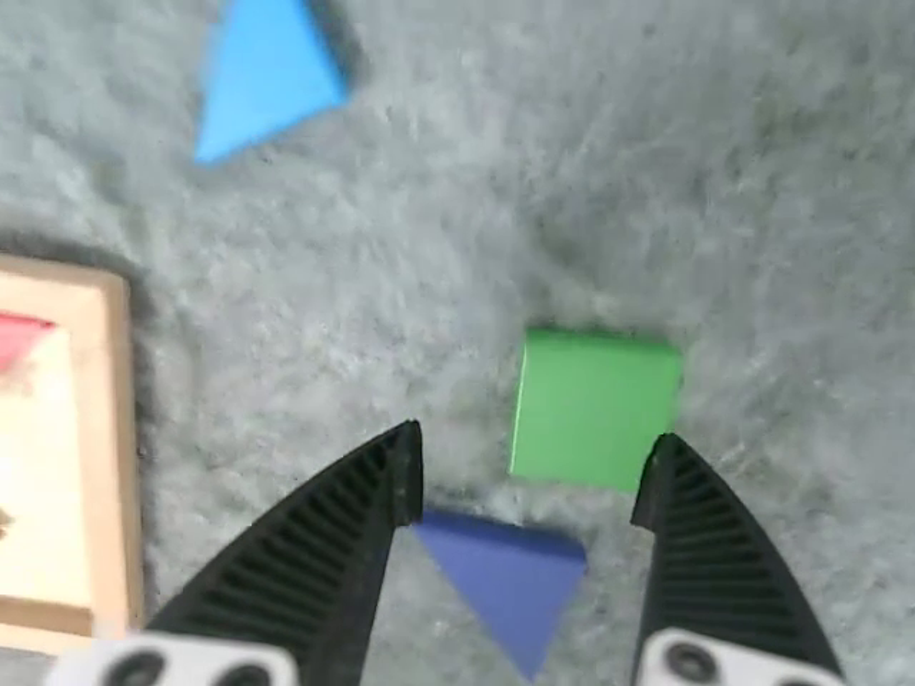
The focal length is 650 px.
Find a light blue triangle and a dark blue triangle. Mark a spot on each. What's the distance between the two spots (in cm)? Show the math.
Light blue triangle: at (268, 72), depth ≈ 12.2 cm
Dark blue triangle: at (503, 576), depth ≈ 17.7 cm
Gap in the image plane ≈ 12.5 cm
Depth gap = 17.7 − 12.2 = 5.5 cm
Straight-line distance = √(gap in the image plane² + depth gap²) = √(12.5² + 5.5²) = 13.7 cm
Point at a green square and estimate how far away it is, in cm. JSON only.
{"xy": [595, 406], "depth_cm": 15.1}
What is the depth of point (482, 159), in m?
0.136
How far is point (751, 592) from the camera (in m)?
0.085
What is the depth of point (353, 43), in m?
0.128
